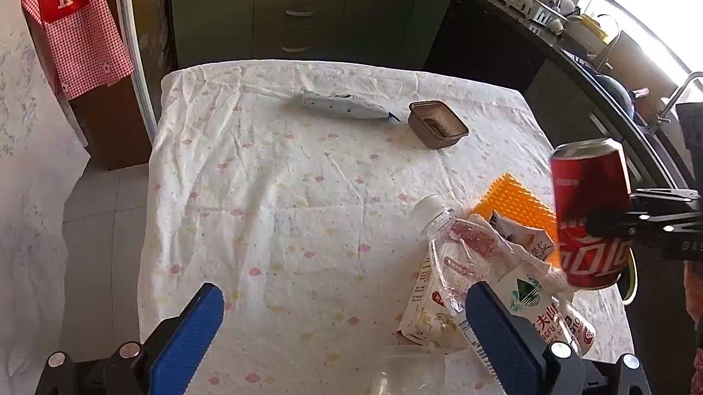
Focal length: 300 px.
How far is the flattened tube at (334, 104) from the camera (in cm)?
36.2
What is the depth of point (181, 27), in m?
1.088
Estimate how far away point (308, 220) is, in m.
0.270
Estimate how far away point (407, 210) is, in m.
0.297
